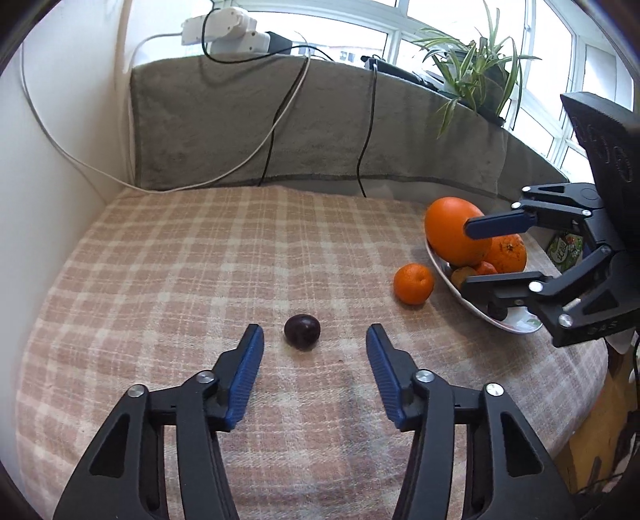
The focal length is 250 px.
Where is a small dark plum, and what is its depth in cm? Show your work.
Pixel: (301, 327)
Edge pixels: (285, 323), (317, 339)
Apparent span = √((317 - 285)² + (339 - 323)²) = 36 px
Actual span ≈ 2.5 cm
Distance = focal length · actual span / apparent span = 250 · 2.5 / 36 = 17.4 cm
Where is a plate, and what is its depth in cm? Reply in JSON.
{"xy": [519, 322], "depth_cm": 18.5}
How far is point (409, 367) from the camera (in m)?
0.08
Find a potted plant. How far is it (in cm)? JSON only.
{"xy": [492, 91], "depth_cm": 26.6}
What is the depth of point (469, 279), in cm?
12.5
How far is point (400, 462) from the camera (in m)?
0.11
